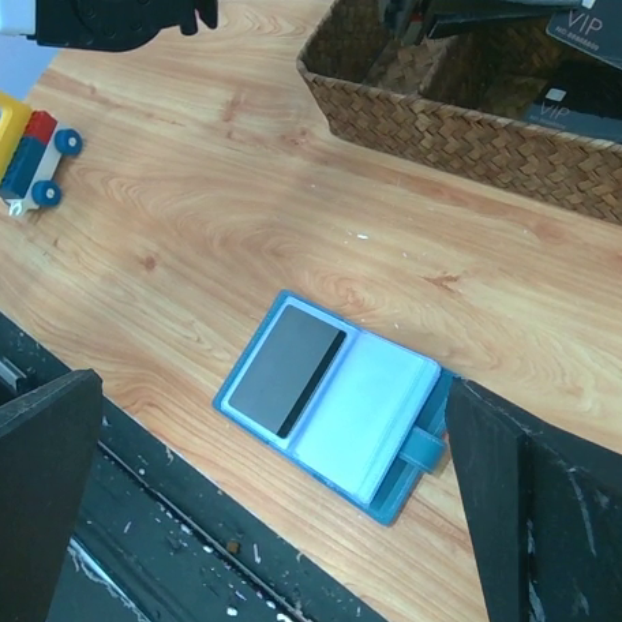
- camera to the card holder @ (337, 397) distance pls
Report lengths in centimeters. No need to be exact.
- 39 centimeters.
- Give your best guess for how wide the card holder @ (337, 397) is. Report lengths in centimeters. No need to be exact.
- 10 centimeters.
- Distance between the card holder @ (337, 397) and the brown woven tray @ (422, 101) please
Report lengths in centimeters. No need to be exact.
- 20 centimeters.
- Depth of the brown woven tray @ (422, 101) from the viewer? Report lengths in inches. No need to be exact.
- 15 inches.
